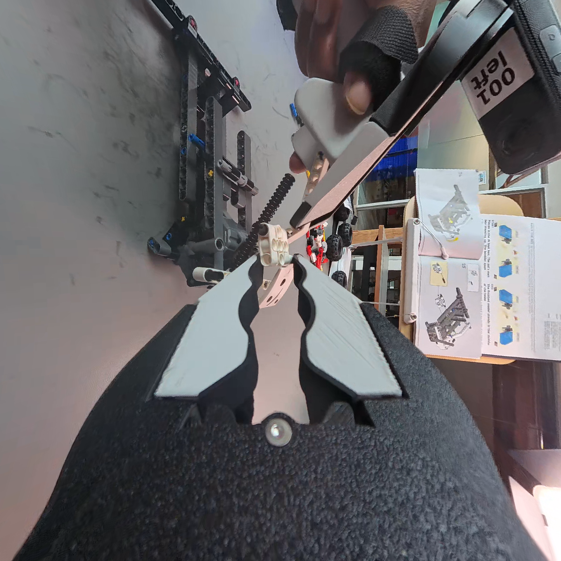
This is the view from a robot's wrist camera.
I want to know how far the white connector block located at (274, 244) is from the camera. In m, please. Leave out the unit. 0.130
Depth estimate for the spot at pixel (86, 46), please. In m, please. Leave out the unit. 0.122
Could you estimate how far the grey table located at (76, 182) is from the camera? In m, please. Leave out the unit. 0.120
